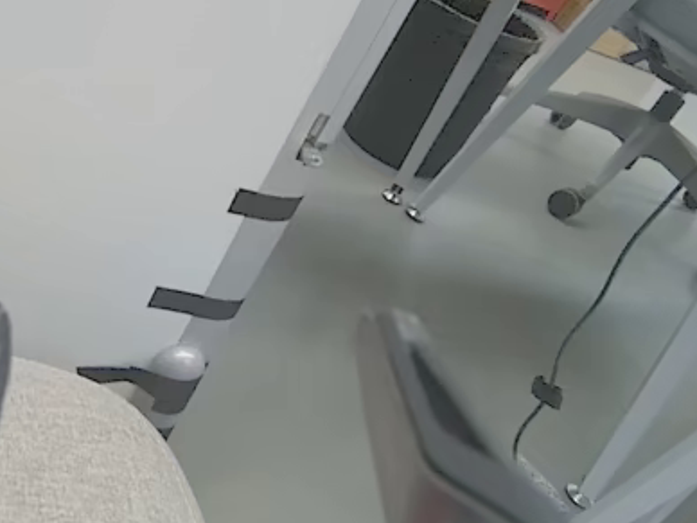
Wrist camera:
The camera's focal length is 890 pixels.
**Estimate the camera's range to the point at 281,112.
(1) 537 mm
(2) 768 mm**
1

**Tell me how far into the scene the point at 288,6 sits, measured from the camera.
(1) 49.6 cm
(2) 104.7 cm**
1

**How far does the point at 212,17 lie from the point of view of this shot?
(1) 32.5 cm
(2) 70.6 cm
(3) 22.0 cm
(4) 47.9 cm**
4

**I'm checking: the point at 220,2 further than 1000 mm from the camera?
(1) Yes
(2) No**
2

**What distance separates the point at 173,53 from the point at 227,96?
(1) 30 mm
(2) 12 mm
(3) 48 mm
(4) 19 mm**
3

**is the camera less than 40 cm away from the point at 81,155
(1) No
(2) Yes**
1

